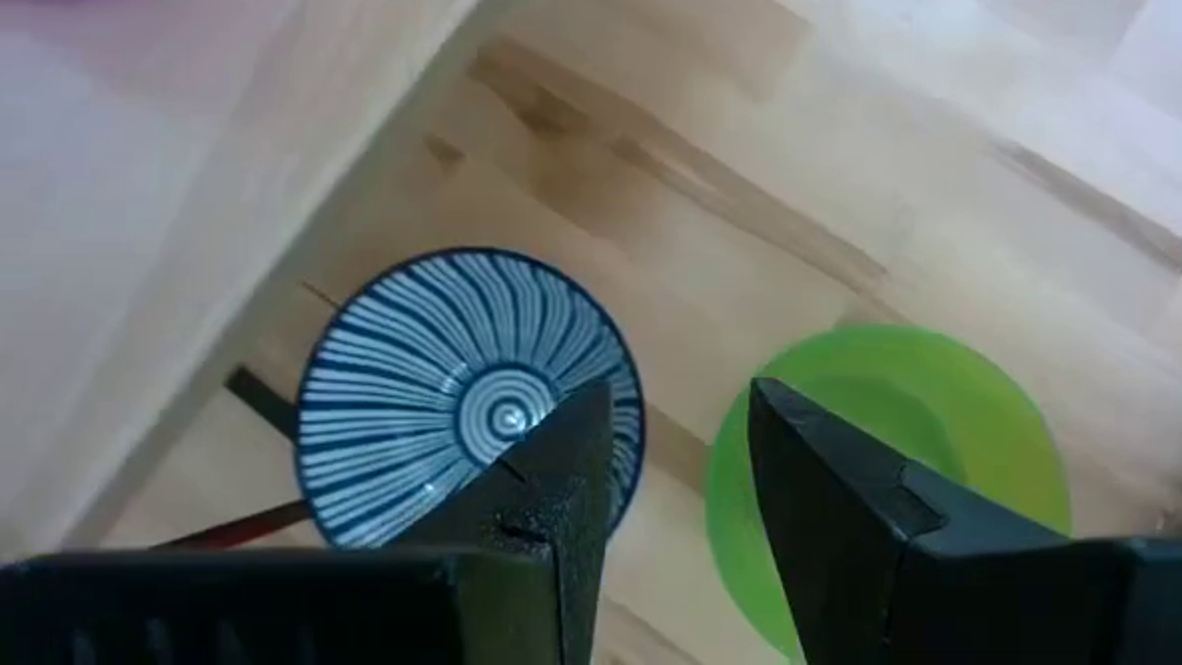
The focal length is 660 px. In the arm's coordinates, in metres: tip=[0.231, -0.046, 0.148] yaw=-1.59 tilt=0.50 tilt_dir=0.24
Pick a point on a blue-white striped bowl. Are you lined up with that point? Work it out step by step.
Blue-white striped bowl: at (472, 422)
Spot straight below the gripper: (714, 400)
Offset right in the image: about -0.096 m
Offset up in the image: about -0.010 m
Image right, in the arm's axes = (cos(yaw), sin(yaw)) = (cos(-1.59), sin(-1.59)) = (-0.019, -1.000)
Image up, in the arm's axes = (-sin(yaw), cos(yaw)) = (1.000, -0.019)
Move = offset right * image right + offset up * image up = -0.096 * (-0.019, -1.000) + (-0.010) * (1.000, -0.019) = (-0.008, 0.096) m
New position = tip + move = (0.231, -0.046) + (-0.008, 0.096) = (0.223, 0.050) m
Length of the move = sqrt((-0.008)^2 + 0.096^2) = 0.096 m
Lined up (within 0.02 m)? 0.096 >= 0.02, so no
